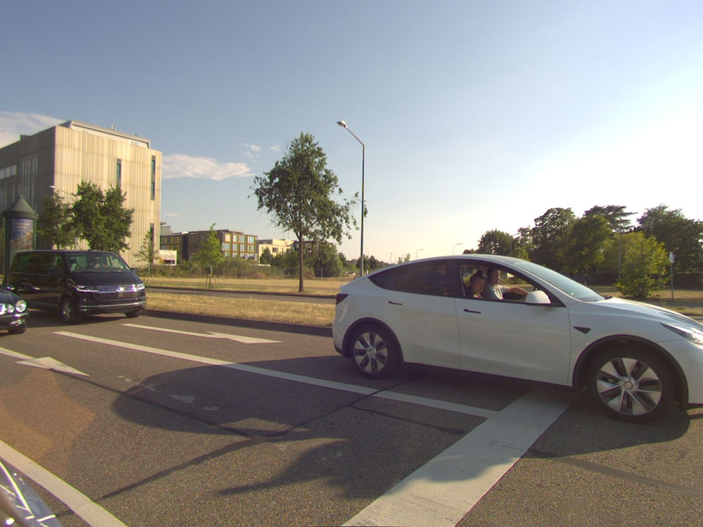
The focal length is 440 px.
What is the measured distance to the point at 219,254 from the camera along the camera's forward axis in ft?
119

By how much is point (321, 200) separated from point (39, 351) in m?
21.9

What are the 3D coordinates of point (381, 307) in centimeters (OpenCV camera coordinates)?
(39, 55, 565)

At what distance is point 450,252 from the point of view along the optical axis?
18.0 feet

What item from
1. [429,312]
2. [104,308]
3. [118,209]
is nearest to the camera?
[429,312]

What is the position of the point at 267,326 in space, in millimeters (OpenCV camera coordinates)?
(-1948, 1436, 10241)

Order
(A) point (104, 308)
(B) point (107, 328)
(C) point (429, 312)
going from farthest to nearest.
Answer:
(A) point (104, 308) → (B) point (107, 328) → (C) point (429, 312)

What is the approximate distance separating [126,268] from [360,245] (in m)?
16.5

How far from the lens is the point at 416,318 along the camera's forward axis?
209 inches

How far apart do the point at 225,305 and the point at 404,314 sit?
9877 mm

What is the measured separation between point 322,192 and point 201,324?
20706 mm

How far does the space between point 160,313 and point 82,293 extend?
222cm

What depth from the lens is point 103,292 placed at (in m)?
11.5

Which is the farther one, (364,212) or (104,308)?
(364,212)

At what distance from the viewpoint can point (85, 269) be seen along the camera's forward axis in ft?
38.4

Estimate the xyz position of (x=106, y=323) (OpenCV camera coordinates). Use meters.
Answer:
(-6.21, 1.47, 11.25)

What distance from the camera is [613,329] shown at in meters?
4.09

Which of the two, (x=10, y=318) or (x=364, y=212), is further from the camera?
(x=364, y=212)

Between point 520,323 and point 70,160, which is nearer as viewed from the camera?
point 520,323

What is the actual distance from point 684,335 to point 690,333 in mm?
87

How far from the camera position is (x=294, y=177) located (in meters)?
27.8

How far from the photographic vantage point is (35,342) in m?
8.35

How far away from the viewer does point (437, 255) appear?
17.7 ft
